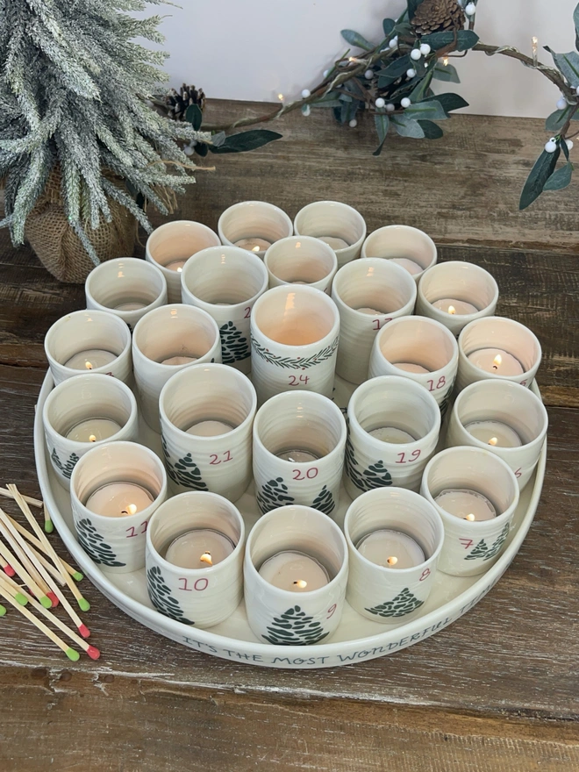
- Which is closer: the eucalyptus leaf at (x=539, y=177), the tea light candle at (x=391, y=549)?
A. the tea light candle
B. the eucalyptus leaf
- A.
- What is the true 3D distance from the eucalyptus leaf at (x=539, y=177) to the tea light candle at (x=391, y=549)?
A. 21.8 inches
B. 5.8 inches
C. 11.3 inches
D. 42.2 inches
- C.
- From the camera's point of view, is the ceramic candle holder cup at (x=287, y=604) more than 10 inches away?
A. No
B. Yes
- B.
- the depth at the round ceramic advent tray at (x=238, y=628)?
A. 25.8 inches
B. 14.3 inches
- A.
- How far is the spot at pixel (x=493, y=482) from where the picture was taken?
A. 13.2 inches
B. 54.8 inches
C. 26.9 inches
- C.
